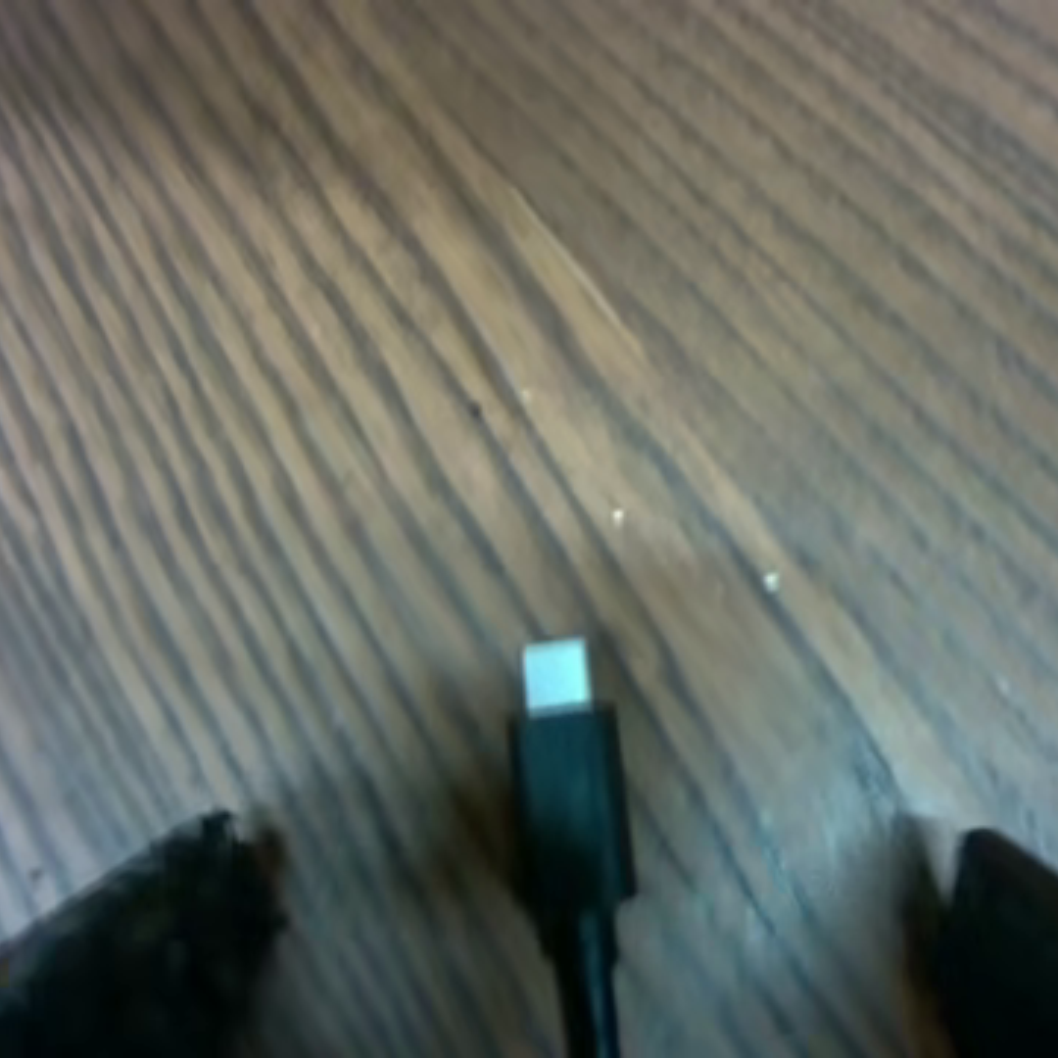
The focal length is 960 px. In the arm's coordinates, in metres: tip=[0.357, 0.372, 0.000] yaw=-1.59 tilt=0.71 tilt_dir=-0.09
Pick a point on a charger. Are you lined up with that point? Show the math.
Charger: at (571, 809)
Where the gripper would land if it went straight down: (608, 873)
Error right in the image ≈ -0.003 m
Error up in the image ≈ 0.006 m
Image right, in the arm's axes = (cos(yaw), sin(yaw)) = (cos(-1.59), sin(-1.59)) = (-0.019, -1.000)
Image up, in the arm's axes = (-sin(yaw), cos(yaw)) = (1.000, -0.019)
Move = error right × image right + error up × image up = -0.003 × (-0.019, -1.000) + 0.006 × (1.000, -0.019) = (0.006, 0.003) m
New position = tip + move = (0.357, 0.372) + (0.006, 0.003) = (0.363, 0.375) m
Length of the move = √(0.006² + 0.003²) = 0.007 m
Lined up (within 0.02 m)? 0.007 < 0.02, so yes
